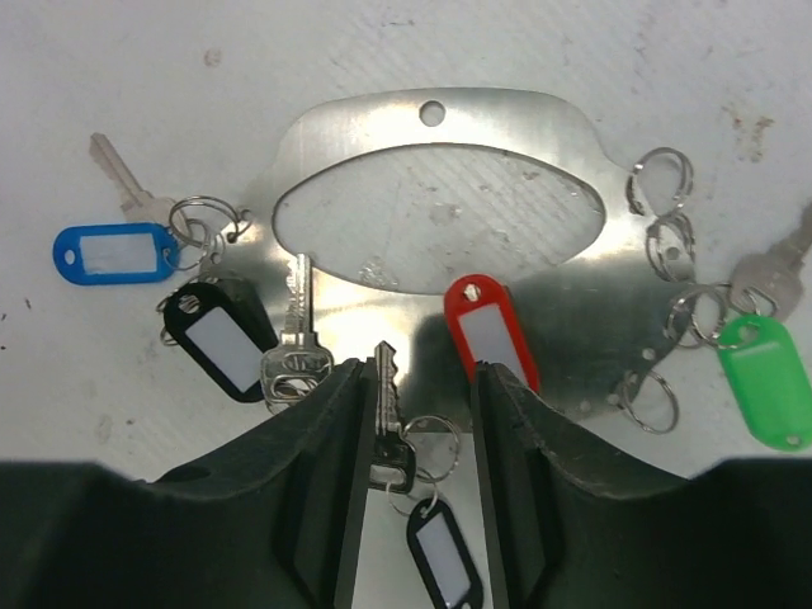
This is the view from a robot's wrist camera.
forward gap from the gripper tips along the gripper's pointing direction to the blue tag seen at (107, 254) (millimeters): 63
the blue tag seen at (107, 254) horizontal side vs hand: left
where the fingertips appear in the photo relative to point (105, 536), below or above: above
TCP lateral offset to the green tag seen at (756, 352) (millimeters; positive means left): -112
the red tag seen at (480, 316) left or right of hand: right
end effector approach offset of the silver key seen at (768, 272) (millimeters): 46
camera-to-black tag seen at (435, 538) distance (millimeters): 200
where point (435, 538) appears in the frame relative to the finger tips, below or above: below
